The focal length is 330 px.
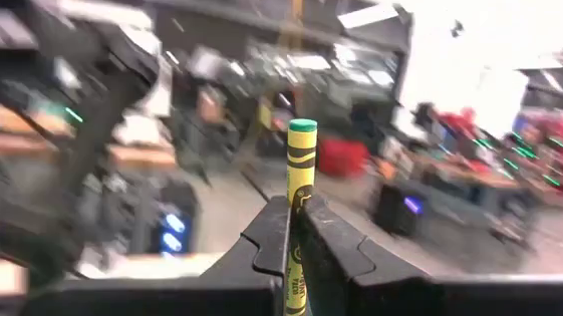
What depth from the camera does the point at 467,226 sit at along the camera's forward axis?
320.8cm

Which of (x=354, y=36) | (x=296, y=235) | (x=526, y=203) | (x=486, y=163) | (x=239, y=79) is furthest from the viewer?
(x=354, y=36)

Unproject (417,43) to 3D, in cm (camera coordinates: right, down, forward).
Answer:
(174.6, -146.7, 422.3)

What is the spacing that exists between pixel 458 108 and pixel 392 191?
151.5 centimetres

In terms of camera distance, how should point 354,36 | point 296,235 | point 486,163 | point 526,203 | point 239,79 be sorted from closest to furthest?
point 296,235 → point 526,203 → point 486,163 → point 239,79 → point 354,36

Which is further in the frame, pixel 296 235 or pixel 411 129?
pixel 411 129

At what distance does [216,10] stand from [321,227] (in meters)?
4.157

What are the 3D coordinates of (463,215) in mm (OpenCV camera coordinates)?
(1675, 527, 3064)

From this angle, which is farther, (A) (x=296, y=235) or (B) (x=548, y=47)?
(B) (x=548, y=47)

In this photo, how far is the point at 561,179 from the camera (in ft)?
11.235

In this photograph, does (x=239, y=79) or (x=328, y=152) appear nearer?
(x=239, y=79)

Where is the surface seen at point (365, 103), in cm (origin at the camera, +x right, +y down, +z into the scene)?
(116.9, -75.6, 459.0)

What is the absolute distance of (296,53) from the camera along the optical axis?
420.7cm

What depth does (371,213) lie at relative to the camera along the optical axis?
12.453 ft

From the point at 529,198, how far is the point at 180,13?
4065mm

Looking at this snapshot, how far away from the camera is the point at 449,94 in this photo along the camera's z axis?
407.8 centimetres

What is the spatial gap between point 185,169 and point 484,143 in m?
3.490

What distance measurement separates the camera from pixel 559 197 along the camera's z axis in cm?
342.9

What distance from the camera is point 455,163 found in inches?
134.02

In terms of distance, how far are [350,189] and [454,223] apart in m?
1.505

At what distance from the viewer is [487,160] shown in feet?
11.571

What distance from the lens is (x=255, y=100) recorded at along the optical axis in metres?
4.157

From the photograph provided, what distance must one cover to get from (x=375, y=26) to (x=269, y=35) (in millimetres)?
1475
